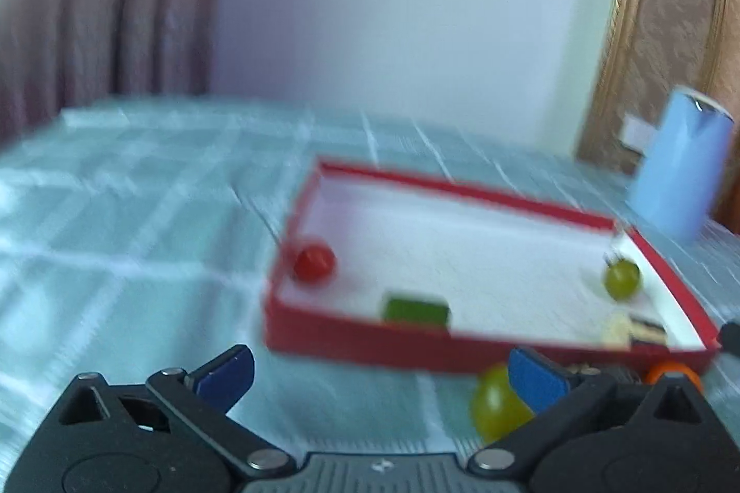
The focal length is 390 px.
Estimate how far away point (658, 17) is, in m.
0.742
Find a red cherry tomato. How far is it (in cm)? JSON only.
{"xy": [313, 266], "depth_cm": 21.7}
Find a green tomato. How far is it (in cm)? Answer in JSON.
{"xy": [621, 280], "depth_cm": 27.2}
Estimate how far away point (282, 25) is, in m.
1.045
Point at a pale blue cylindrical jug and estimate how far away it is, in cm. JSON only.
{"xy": [673, 189], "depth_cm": 47.3}
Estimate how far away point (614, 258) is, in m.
0.285
